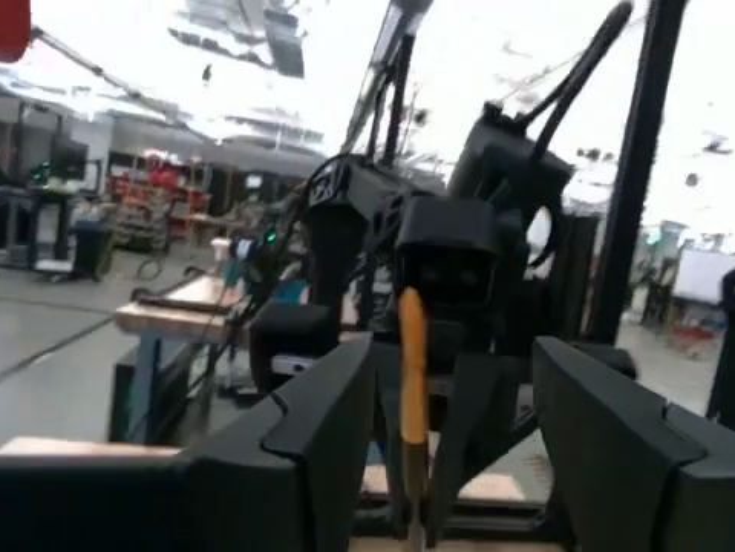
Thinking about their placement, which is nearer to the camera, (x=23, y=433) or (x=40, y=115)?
(x=23, y=433)

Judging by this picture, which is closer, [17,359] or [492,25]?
[17,359]

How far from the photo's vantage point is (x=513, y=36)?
3.692 meters

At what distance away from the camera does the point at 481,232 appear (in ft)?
0.727

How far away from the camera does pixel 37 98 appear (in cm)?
523.1

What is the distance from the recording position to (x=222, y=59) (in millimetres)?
5079

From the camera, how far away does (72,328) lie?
3.986m

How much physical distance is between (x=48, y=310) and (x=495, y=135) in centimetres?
488.4

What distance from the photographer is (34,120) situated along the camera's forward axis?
5.255m

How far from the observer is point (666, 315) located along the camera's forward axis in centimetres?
478.1

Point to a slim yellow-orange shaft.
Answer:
(411, 390)

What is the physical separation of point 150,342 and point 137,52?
4.475 meters

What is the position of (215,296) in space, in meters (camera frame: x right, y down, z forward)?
(-0.574, 0.080, 1.950)

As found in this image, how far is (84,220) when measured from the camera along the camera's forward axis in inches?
212.05

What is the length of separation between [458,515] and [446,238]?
1.915 ft

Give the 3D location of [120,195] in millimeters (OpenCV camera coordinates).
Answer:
(-2542, -831, 5381)

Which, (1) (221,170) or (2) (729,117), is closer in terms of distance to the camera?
(2) (729,117)

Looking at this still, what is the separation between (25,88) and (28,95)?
78mm
